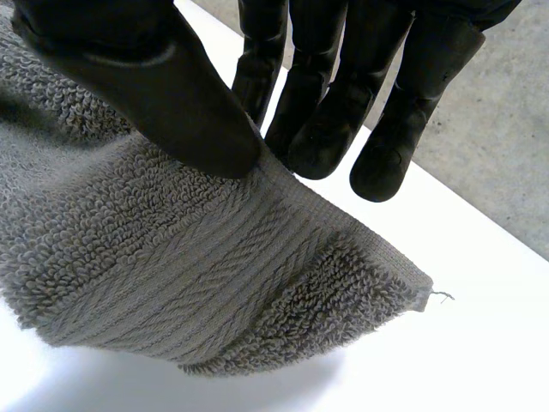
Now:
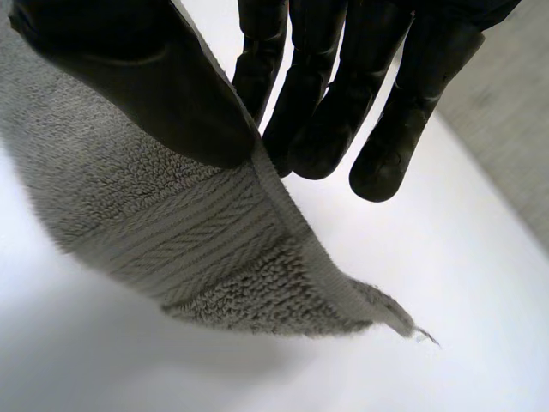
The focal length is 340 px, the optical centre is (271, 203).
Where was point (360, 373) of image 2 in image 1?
out of view
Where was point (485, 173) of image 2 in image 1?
[461, 194]
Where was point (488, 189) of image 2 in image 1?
[469, 209]
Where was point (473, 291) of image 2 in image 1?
[502, 318]
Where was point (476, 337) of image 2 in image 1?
[530, 371]
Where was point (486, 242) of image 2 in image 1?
[491, 262]
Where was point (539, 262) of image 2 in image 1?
[543, 268]
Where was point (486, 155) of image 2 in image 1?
[456, 177]
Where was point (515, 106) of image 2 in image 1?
[468, 127]
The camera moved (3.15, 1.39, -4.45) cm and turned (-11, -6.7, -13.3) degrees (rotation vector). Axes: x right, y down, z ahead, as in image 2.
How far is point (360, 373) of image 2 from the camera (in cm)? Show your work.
Match in image 1: out of view, so can't triangulate
Depth ≈ 32.0 cm
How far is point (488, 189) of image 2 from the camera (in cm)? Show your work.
Match in image 1: (469, 209)
Lens distortion: small
Corrected for the turn = (469, 209) rotated by (11, 6.7, 13.3) degrees = (527, 196)
Shift in x = 527 − 488 = 39 px
Pixels from centre = 527 − 271 = 256 px
Depth = (focal length × move right − pixels from centre × move ahead) / shift = (340 × 3.15 − 256 × (-4.45)) / 39 = (1071 − (-1139.2)) / 39 = 2210.2 / 39 = 56.7 cm
